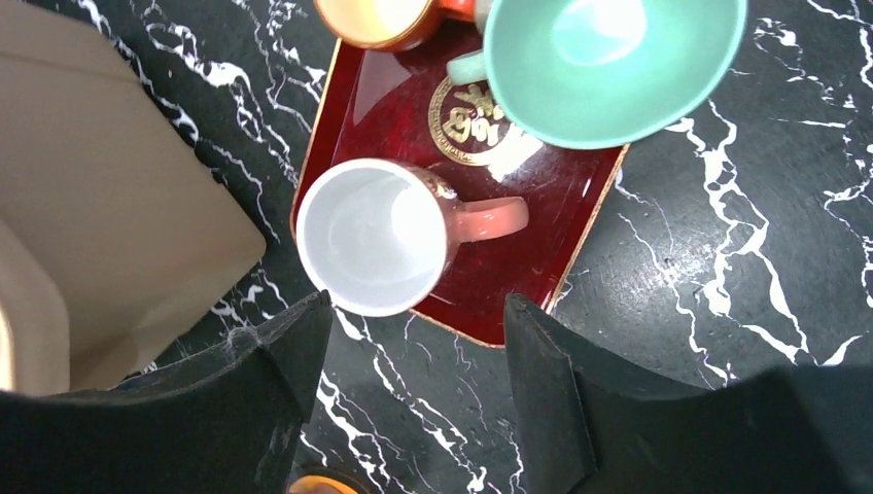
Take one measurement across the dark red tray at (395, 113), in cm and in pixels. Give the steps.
True size ≈ 16.8 cm
Edge pixels: (319, 109), (584, 238)
Size in the image = √((584 − 319)² + (238 − 109)²) = 295 px
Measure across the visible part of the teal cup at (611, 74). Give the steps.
True size ≈ 11.0 cm
Edge pixels: (449, 74), (723, 74)
Size in the image = 723 − 449 = 274 px
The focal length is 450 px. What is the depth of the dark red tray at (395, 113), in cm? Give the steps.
Distance from the camera = focal length × true size / size in the image = 450 × 16.8 / 295 = 25.6 cm
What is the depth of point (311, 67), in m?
0.28
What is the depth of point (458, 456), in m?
0.30
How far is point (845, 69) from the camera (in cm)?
20.7
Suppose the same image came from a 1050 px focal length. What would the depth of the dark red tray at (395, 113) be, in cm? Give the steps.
Distance from the camera = focal length × true size / size in the image = 1050 × 16.8 / 295 = 59.8 cm
